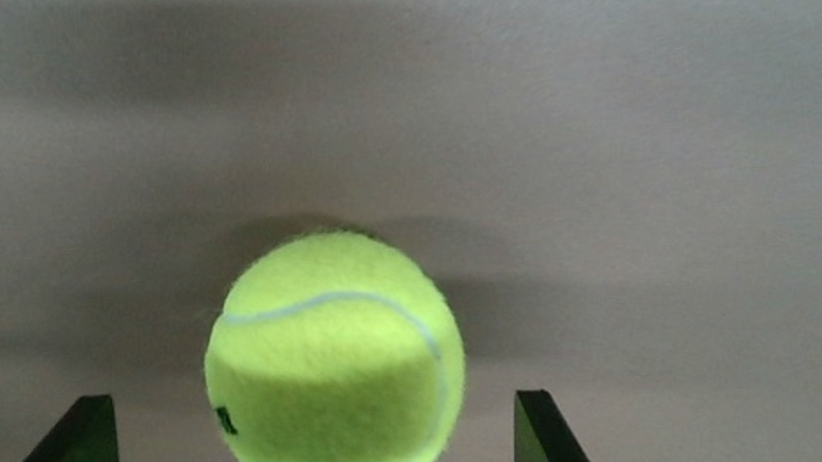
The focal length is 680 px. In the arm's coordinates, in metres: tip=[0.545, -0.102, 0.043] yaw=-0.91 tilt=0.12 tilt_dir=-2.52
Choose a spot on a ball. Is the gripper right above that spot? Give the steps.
Ball: pixel (338, 368)
Where the gripper would land: (316, 408)
Gap right in the image ≈ 0.006 m
Gap up in the image ≈ 0.016 m
Image right, in the arm's axes = (cos(yaw), sin(yaw)) = (cos(-0.91), sin(-0.91)) = (0.614, -0.790)
Image up, in the arm's axes = (-sin(yaw), cos(yaw)) = (0.790, 0.614)
Move = gap right * image right + gap up * image up = 0.006 * (0.614, -0.790) + 0.016 * (0.790, 0.614) = (0.016, 0.005) m
Target = tip + move = (0.545, -0.102) + (0.016, 0.005) = (0.561, -0.097) m
Length of the move = sqrt(0.016^2 + 0.005^2) = 0.017 m
Lined up (within 0.02 m)? 0.017 < 0.02, so yes
